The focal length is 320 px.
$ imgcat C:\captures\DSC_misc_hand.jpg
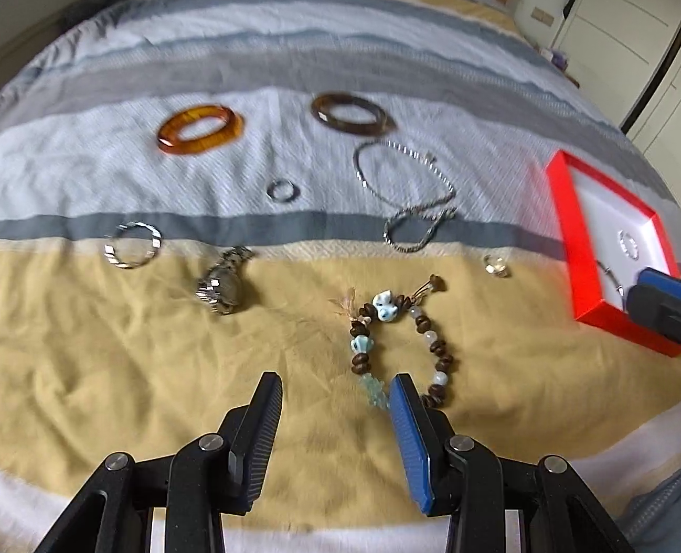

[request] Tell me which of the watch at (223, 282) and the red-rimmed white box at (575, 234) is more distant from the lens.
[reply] red-rimmed white box
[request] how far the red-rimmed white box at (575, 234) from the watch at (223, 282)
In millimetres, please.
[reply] 296
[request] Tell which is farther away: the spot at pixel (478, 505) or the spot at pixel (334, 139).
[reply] spot at pixel (334, 139)
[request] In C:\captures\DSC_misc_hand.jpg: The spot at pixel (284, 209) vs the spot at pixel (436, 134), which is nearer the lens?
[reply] spot at pixel (284, 209)
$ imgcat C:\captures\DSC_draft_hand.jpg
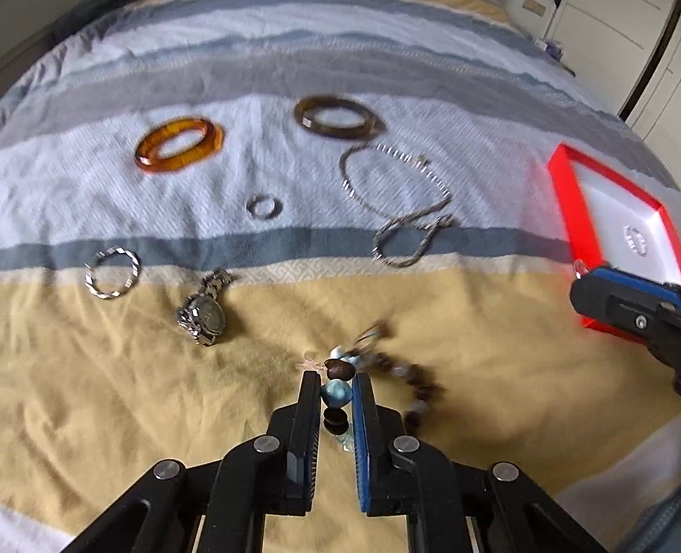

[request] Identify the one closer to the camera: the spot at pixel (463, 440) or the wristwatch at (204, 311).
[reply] spot at pixel (463, 440)
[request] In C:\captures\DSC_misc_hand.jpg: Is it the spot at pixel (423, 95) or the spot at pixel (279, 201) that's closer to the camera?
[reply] spot at pixel (279, 201)
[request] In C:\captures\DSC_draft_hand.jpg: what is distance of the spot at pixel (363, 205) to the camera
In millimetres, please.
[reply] 219
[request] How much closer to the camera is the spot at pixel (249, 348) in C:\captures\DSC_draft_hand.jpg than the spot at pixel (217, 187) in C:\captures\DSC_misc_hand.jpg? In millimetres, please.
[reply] 60
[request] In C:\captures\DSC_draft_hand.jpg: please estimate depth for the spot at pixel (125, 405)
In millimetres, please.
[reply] 133
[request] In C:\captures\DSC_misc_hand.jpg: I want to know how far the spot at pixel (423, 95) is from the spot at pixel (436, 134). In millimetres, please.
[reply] 86
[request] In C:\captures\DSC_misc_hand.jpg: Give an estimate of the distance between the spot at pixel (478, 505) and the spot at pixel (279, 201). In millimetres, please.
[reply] 209
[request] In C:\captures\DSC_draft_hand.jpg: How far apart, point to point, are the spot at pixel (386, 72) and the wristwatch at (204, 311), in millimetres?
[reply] 356
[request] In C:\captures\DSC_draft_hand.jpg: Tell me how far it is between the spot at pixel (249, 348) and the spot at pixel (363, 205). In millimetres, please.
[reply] 122
